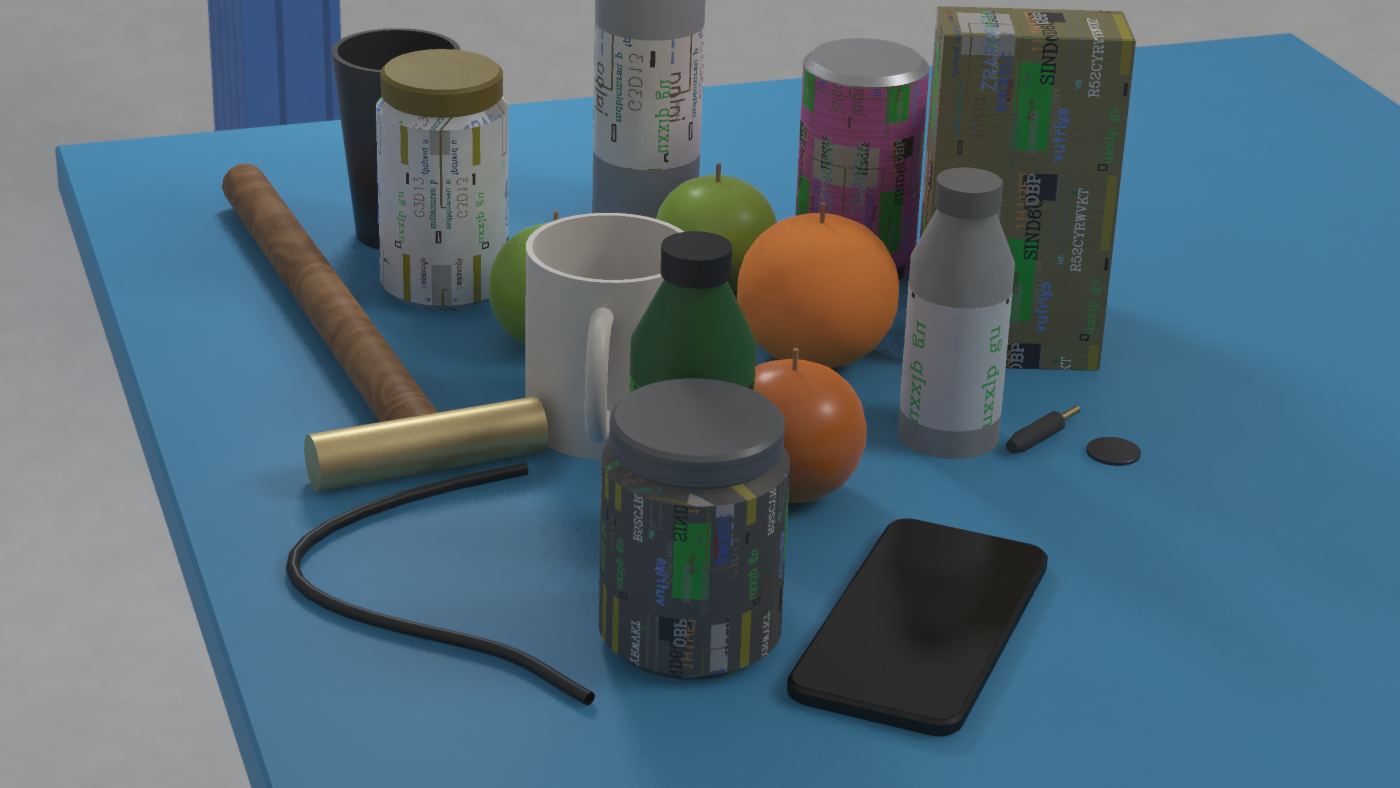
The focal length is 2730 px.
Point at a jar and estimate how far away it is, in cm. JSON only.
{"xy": [693, 528], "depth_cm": 108.1}
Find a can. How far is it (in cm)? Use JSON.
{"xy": [864, 138], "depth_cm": 141.5}
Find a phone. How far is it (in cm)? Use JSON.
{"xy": [919, 627], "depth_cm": 114.7}
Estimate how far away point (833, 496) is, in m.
1.26
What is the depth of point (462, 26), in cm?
426.0
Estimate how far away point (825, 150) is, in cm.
142.6
